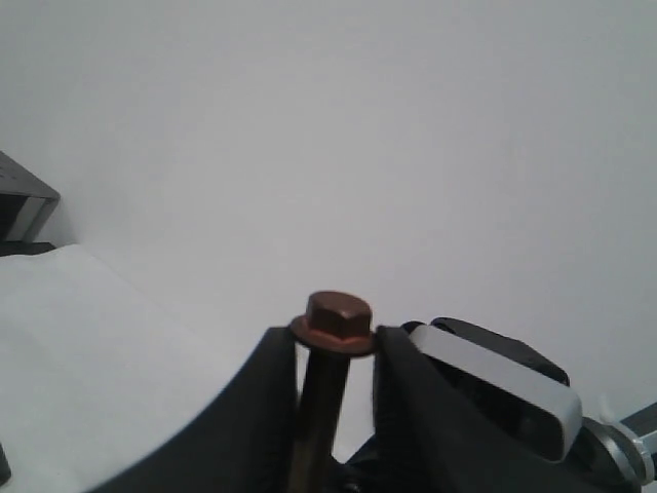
What's farther from the viewpoint: the spot at [39, 369] or the spot at [78, 225]? spot at [78, 225]
Of the spot at [64, 465] and the spot at [244, 369], which sits deeper in the scene? spot at [64, 465]
depth from camera for the spot at [129, 250]
Report lengths in metres. Just the number. 0.745
